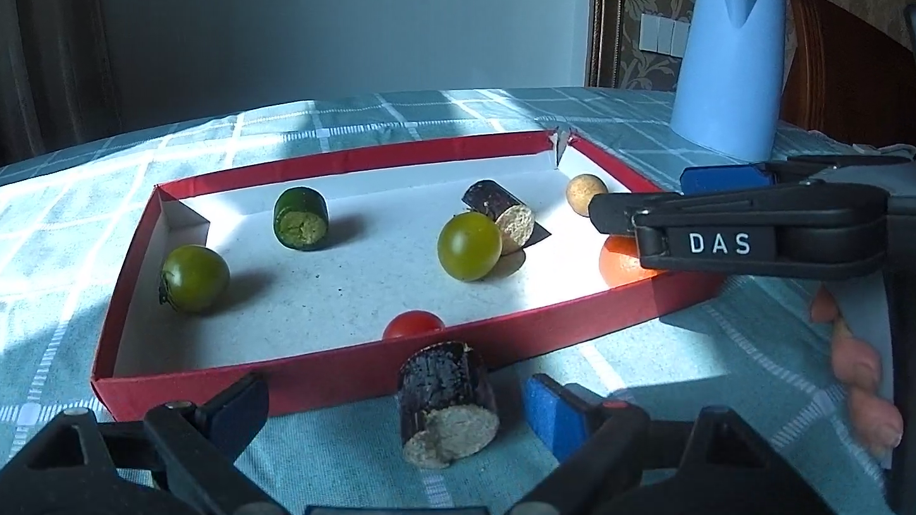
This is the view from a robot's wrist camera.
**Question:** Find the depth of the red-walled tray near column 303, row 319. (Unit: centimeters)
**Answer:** About 23 centimeters from the camera.

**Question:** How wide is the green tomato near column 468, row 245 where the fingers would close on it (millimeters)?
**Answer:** Somewhere near 32 millimeters.

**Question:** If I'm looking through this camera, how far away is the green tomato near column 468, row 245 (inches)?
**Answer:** 9 inches from the camera.

